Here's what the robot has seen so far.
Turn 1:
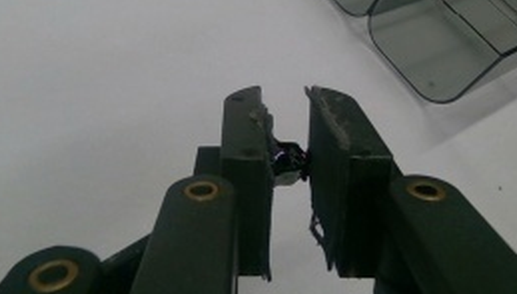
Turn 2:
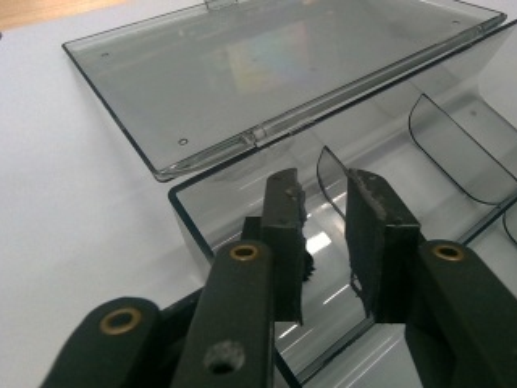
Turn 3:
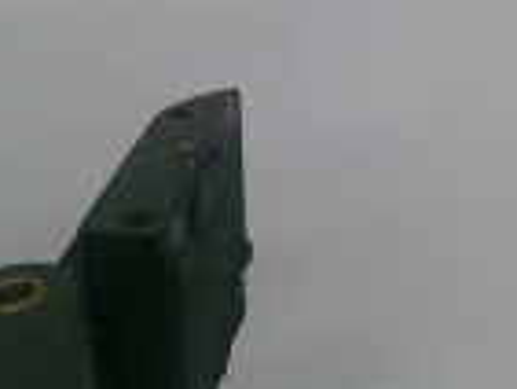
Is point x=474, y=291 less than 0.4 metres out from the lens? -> yes
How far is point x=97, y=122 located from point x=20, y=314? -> Approximately 0.105 metres.
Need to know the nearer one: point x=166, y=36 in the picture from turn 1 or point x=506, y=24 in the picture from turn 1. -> Point x=166, y=36 in the picture from turn 1, by the look of it.
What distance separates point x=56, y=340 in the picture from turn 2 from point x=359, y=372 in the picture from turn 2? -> Estimated: 0.101 metres.
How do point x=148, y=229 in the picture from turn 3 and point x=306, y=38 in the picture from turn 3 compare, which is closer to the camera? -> Point x=148, y=229 in the picture from turn 3 is nearer the lens.
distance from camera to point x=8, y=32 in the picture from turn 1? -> Somewhere near 0.171 metres.
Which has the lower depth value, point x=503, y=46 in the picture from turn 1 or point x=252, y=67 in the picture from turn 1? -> It looks like point x=252, y=67 in the picture from turn 1 is nearer.
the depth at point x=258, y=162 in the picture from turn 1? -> About 0.077 metres.
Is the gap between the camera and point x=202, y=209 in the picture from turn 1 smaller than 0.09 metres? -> yes
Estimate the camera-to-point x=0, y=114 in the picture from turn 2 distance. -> About 0.164 metres from the camera.
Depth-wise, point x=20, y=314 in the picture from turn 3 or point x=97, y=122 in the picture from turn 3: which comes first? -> Point x=20, y=314 in the picture from turn 3 is the nearer one.
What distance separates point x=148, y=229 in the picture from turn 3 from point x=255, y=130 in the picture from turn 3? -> Roughly 0.104 metres in a straight line.
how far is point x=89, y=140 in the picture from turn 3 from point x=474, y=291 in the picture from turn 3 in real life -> It comes to 0.085 metres.
